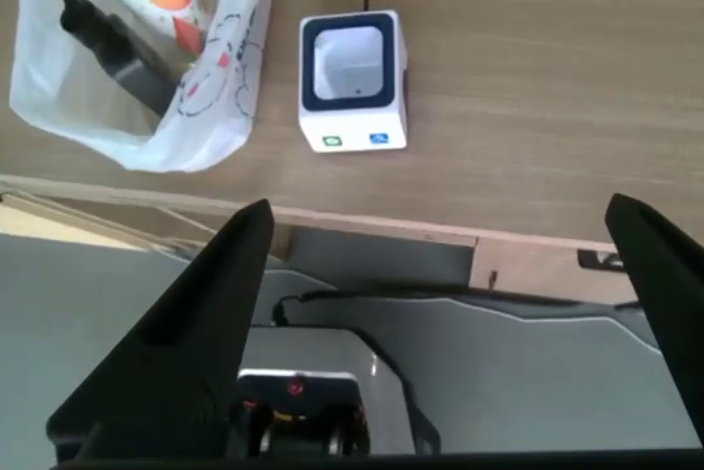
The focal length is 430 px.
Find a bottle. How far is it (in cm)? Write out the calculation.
Location: (132, 64)
Edges: (103, 67), (134, 36)
Apparent size = √((134 - 103)² + (67 - 36)²) = 44 px
Actual size ≈ 3.9 cm
Distance from the camera = focal length · actual size / apparent size = 430 · 3.9 / 44 = 38.1 cm
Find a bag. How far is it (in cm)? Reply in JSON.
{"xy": [68, 98], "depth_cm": 40.3}
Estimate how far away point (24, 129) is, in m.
0.452
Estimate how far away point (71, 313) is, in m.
1.121
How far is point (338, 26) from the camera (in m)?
0.379
